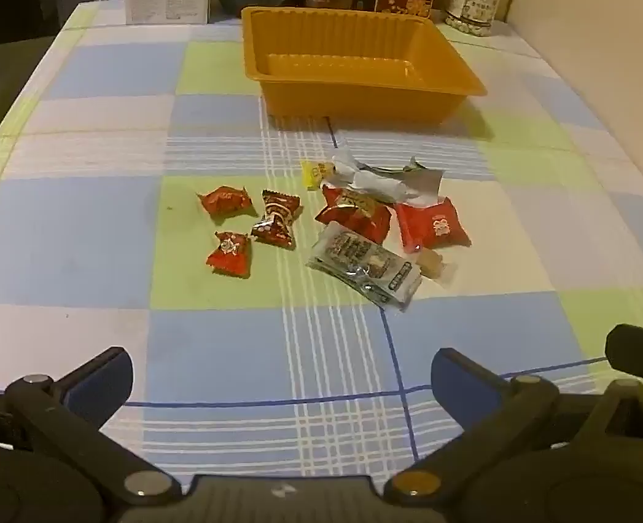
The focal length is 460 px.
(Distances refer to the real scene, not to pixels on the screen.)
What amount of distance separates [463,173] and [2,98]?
97.9cm

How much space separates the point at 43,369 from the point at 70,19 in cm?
61.8

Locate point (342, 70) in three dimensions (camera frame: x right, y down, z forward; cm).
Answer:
(3.2, -25.2, 57.2)

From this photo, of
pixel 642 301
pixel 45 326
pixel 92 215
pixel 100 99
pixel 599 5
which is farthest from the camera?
pixel 599 5

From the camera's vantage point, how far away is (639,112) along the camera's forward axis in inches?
21.06

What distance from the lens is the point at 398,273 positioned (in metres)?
0.350

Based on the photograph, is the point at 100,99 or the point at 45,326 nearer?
the point at 45,326

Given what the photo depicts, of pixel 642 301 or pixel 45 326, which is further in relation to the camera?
pixel 642 301

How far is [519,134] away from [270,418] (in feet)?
1.541

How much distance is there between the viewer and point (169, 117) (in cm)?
46.2

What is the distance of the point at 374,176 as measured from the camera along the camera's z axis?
0.411 m

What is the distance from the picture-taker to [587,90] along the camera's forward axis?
2.100 feet

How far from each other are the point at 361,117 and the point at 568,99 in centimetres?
39.9

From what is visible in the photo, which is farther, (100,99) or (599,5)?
(599,5)

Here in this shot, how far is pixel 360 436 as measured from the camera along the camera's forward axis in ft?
0.935

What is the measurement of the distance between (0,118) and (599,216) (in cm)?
117.9

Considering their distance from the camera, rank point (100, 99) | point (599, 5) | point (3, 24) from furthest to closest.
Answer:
point (3, 24), point (599, 5), point (100, 99)

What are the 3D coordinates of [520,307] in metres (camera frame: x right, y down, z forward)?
(0.171, 0.041, 0.367)

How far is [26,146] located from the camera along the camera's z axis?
0.402 metres

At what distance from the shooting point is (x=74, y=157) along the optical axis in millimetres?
402

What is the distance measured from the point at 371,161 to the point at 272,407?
27.4 cm

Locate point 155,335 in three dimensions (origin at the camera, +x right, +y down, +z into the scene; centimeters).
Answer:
(-11.6, 5.3, 30.5)

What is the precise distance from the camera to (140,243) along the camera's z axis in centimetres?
35.2
